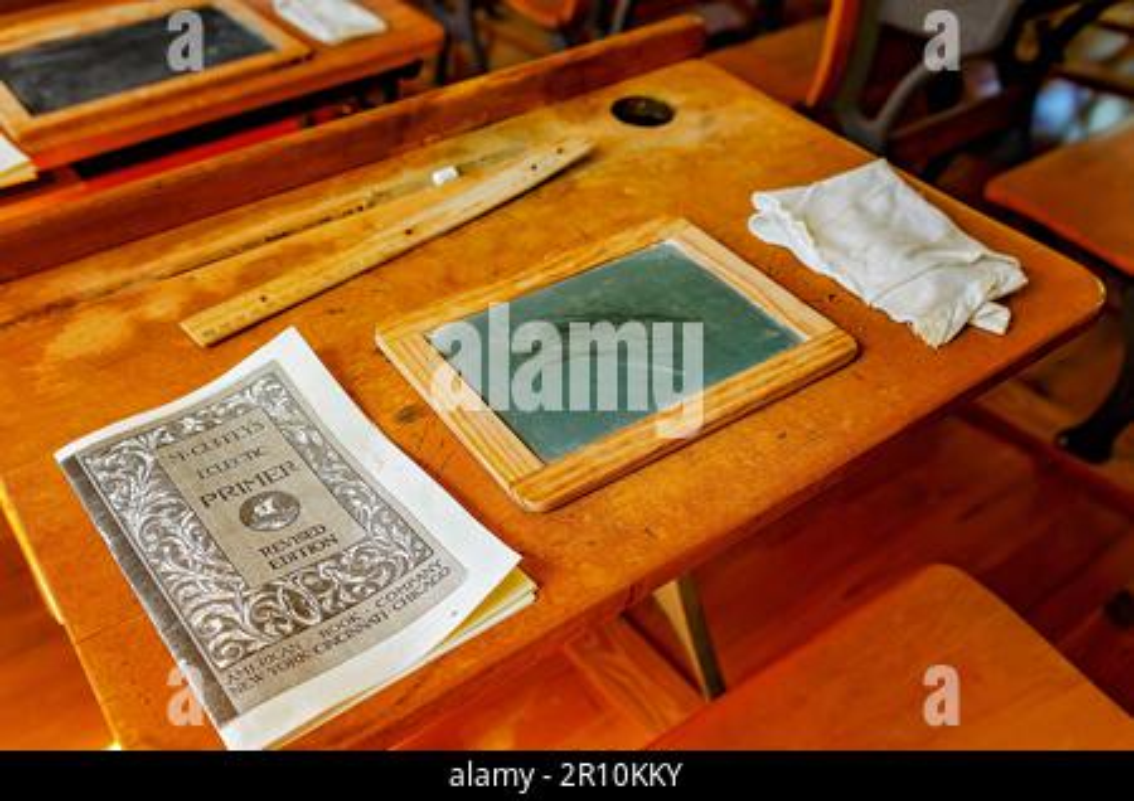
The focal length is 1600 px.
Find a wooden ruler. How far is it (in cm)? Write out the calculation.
Position in the image: (389, 240)
Edge pixels: (192, 336), (585, 139)
Size in the image = sqrt((585 - 192)^2 + (336 - 139)^2) = 440 px
Real size: about 25.9 cm
Distance from the camera = focal length * real size / size in the image = 1600 * 25.9 / 440 = 94.2 cm
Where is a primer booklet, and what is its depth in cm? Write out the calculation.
Position in the image: (288, 542)
Edge pixels: (86, 437), (454, 643)
Size in the image = sqrt((454 - 86)^2 + (643 - 437)^2) = 422 px
Real size: about 20.0 cm
Distance from the camera = focal length * real size / size in the image = 1600 * 20.0 / 422 = 75.8 cm
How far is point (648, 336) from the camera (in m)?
0.855
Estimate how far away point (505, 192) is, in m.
0.971
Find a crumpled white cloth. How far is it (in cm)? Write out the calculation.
Position in the image: (890, 250)
Edge pixels: (757, 192), (1009, 313)
Size in the image = sqrt((1009 - 757)^2 + (313 - 192)^2) = 280 px
Real size: about 16.0 cm
Distance from the camera = focal length * real size / size in the image = 1600 * 16.0 / 280 = 91.4 cm
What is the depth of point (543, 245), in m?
0.937
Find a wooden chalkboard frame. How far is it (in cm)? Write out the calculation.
Position in the image: (633, 437)
Edge pixels: (432, 401), (840, 331)
Size in the image = sqrt((840 - 432)^2 + (401 - 331)^2) = 414 px
Real size: about 21.3 cm
Distance from the camera = focal length * real size / size in the image = 1600 * 21.3 / 414 = 82.3 cm
